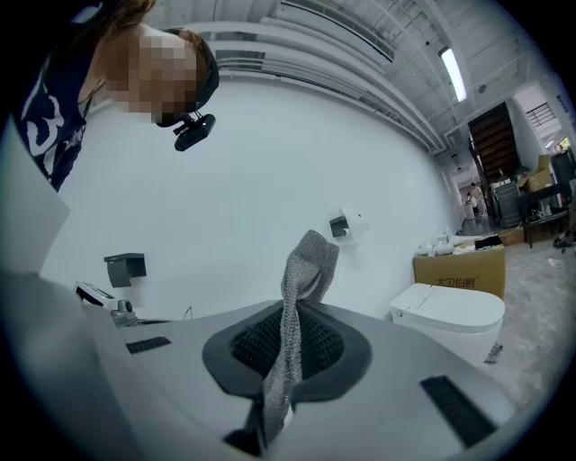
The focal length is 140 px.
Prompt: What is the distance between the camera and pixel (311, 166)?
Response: 0.862m

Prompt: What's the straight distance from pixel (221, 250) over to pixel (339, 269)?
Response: 0.654m

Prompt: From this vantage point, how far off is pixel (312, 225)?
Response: 0.770m

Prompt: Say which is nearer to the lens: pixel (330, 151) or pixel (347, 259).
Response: pixel (347, 259)

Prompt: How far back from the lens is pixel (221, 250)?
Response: 0.596m

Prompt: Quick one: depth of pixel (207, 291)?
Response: 0.537m

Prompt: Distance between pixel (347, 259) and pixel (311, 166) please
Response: 0.655m

